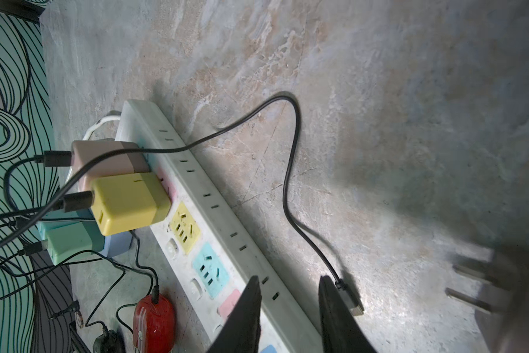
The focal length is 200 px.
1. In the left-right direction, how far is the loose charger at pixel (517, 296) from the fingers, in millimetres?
Right: 92 millimetres
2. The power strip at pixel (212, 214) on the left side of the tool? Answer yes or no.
Yes
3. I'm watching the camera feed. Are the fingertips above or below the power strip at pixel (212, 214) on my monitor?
Below
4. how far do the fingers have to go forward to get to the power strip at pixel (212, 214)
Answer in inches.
2.8 inches
